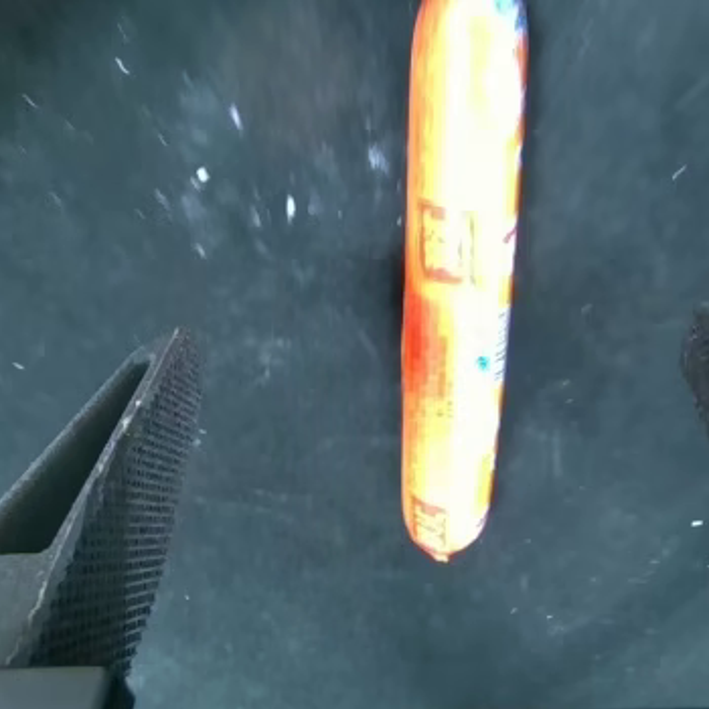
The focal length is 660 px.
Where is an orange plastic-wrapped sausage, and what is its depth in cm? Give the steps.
Pixel: (458, 284)
Edge pixels: (406, 277), (511, 281)
Apparent span = sqrt((511 - 406)^2 + (281 - 277)^2) = 105 px
Actual span ≈ 2.8 cm
Distance = focal length * actual span / apparent span = 660 * 2.8 / 105 = 17.6 cm
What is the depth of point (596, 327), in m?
0.21
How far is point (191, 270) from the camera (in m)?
0.19
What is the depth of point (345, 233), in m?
0.19
